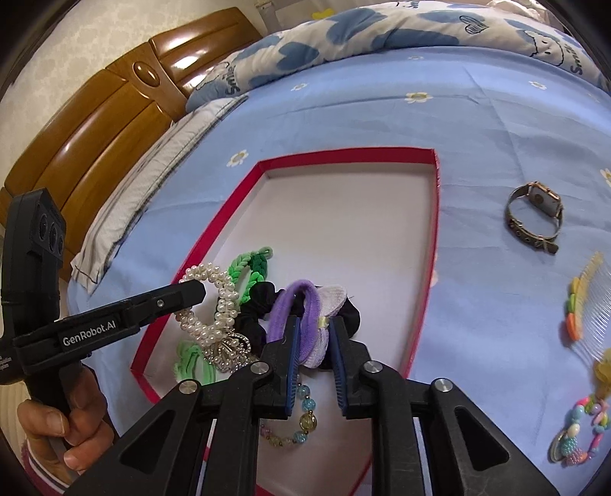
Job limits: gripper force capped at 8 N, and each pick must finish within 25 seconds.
Q1. I'd like to know which is nearer the camera: pixel 142,214 or pixel 346,237.
A1. pixel 346,237

Q2. Estimate the distance from the camera to the spot near 152,179. Report lengths in m.
A2. 0.479 m

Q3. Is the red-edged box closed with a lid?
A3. No, it's open.

Q4. Order pixel 239,166 and pixel 304,68 by distance to the camera: which is closest?
A4. pixel 239,166

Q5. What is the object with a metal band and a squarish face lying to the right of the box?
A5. A wristwatch

Q6. Measure the straight-line distance from the spot near 152,179 to pixel 142,214. Report lengths in m.
A6. 0.102 m

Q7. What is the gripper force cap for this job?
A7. 8 N

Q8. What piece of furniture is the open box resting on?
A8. A bed

